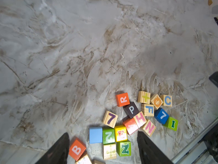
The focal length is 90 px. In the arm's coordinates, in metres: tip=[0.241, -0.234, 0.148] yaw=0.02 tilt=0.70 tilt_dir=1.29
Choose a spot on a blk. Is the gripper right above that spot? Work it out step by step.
Blk: pixel (130, 125)
Where the gripper would land: (90, 117)
Error right in the picture: about 0.101 m
Error up in the picture: about -0.020 m
Picture right, in the arm's axes = (cos(yaw), sin(yaw)) = (cos(0.02), sin(0.02)) = (1.000, 0.020)
Picture up, in the arm's axes = (-sin(yaw), cos(yaw)) = (-0.020, 1.000)
Move = error right * picture right + error up * picture up = 0.101 * (1.000, 0.020) + (-0.020) * (-0.020, 1.000) = (0.101, -0.018) m
Goal = tip + move = (0.241, -0.234) + (0.101, -0.018) = (0.342, -0.252) m
Distance to move = sqrt(0.101^2 + (-0.018)^2) = 0.103 m
Lined up (within 0.02 m)? 0.103 >= 0.02, so no
